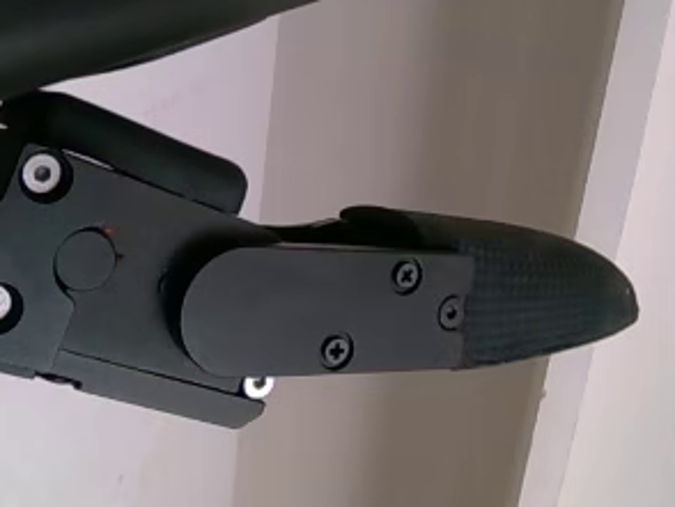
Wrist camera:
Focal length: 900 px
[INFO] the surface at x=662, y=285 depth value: 42.7 centimeters
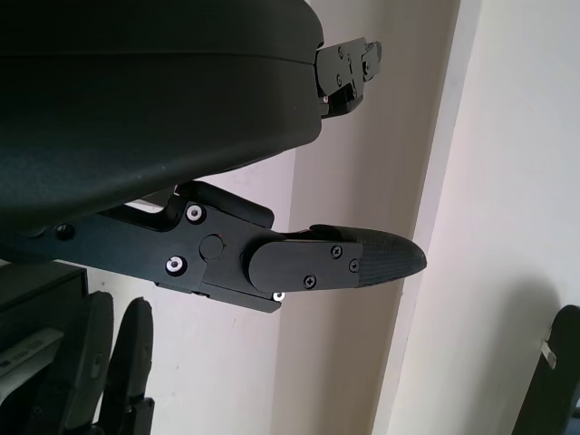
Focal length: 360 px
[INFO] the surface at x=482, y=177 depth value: 38.1 centimeters
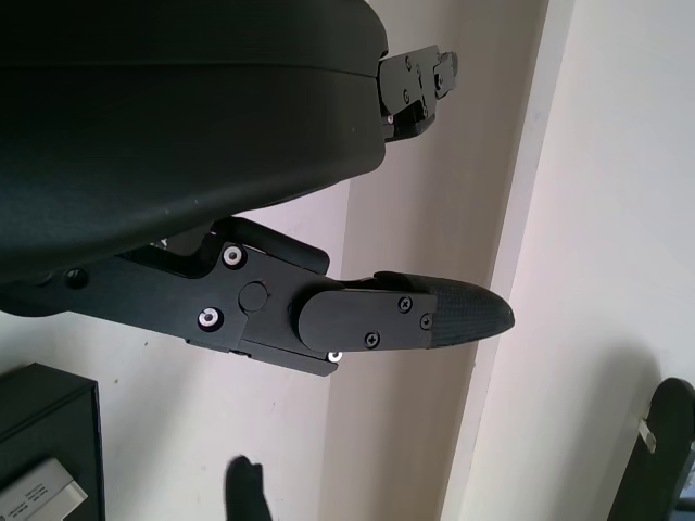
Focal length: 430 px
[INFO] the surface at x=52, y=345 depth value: 15.9 centimeters
